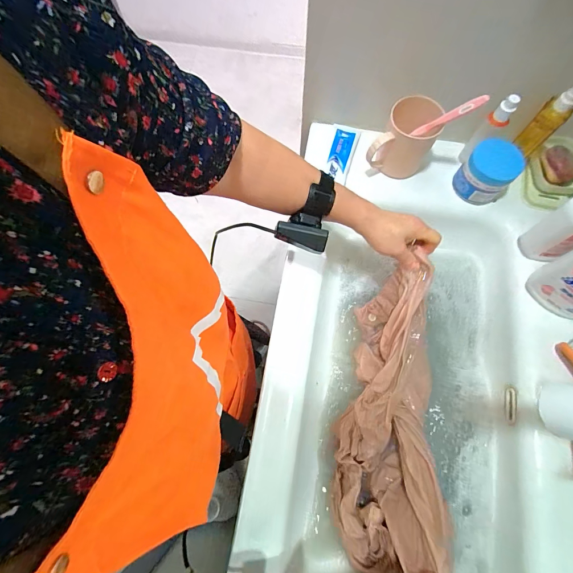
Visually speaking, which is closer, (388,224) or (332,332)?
(388,224)

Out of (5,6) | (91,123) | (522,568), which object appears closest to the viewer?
(5,6)

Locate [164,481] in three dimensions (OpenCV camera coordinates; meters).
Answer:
(-0.086, 0.138, 0.223)

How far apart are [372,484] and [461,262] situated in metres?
0.416

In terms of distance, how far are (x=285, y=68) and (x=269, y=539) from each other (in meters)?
0.661

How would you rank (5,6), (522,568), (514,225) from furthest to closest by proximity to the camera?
(514,225)
(522,568)
(5,6)

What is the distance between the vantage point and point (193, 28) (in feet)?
1.366

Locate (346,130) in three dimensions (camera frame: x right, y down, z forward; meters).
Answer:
(0.115, -0.298, 0.619)

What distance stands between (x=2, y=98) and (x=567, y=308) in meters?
0.651

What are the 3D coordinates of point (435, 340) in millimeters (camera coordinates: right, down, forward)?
(277, 102, 597)

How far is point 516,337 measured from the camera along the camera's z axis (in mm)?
536

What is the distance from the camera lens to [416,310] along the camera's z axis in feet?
1.619

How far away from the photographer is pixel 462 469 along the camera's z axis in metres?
0.505

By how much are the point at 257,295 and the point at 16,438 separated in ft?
4.003

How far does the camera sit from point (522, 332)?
0.533m

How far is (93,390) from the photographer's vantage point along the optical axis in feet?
0.637

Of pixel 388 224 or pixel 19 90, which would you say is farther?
pixel 388 224

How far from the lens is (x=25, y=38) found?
0.449 ft

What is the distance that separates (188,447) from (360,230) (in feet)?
1.116

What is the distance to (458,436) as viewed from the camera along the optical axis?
1.710 ft

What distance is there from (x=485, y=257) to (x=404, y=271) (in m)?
0.201

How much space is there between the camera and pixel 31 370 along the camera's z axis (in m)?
0.160

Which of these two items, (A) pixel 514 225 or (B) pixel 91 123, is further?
(A) pixel 514 225
